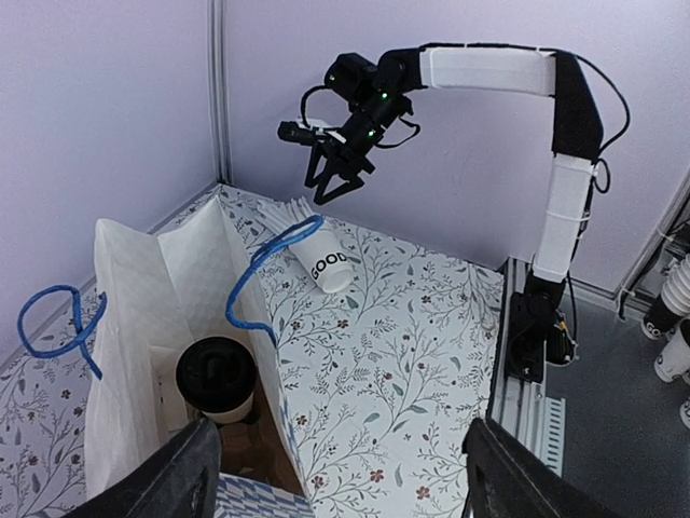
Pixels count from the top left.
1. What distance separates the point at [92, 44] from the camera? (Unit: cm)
43.8cm
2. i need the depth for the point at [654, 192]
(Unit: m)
0.536m
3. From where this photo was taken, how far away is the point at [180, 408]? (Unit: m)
0.437m
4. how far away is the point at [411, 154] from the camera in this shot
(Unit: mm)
717mm
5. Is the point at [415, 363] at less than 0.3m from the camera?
nope
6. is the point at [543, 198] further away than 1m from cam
nope
